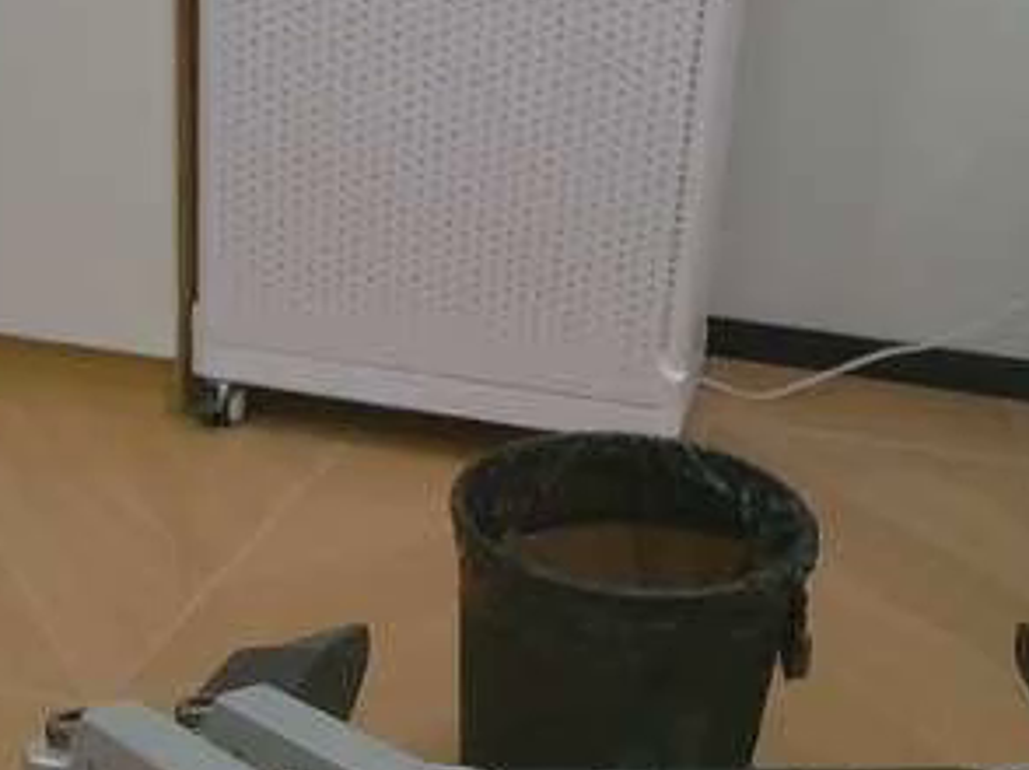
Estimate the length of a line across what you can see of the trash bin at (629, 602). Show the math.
Physical span ≈ 20.6 cm
Edges: (460, 602), (806, 602)
Span in the image = 806 − 460 = 346 px
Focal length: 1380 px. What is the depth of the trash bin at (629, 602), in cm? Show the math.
Distance = focal length × physical span / span in the image = 1380 × 20.6 / 346 = 82.2 cm
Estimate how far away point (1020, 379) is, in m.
1.915
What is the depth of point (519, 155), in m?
1.423
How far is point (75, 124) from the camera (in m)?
1.480
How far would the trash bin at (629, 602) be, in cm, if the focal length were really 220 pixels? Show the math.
Distance = focal length × physical span / span in the image = 220 × 20.6 / 346 = 13.1 cm
